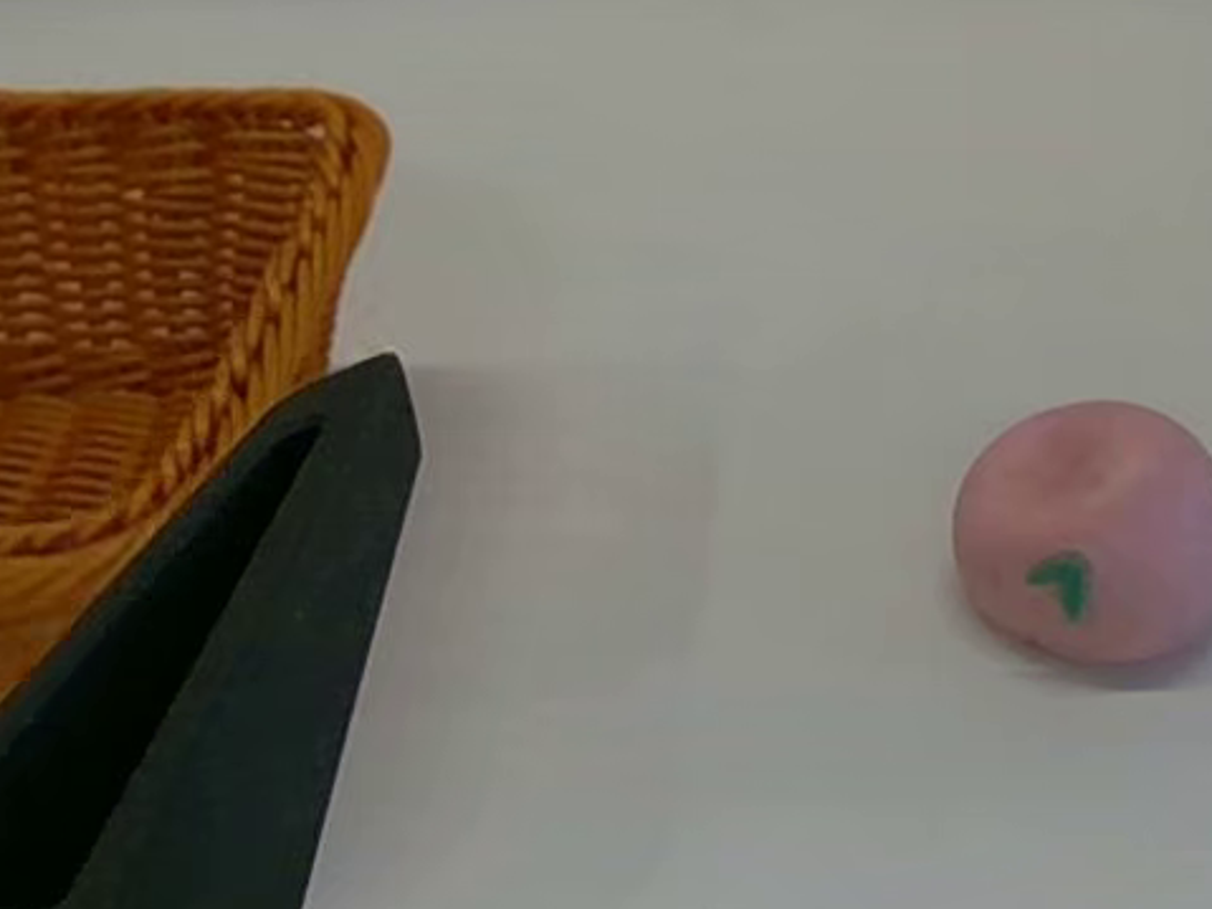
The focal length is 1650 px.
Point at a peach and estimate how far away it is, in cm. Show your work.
Location: (1096, 530)
Endpoints: (1096, 401), (1096, 674)
Size in pixels = 674 − 401 = 273 px
True size ≈ 6.0 cm
Depth = focal length × true size / size in pixels = 1650 × 6.0 / 273 = 36.3 cm
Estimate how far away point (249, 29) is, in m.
0.62
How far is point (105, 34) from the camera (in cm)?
62.1
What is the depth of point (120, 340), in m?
0.45
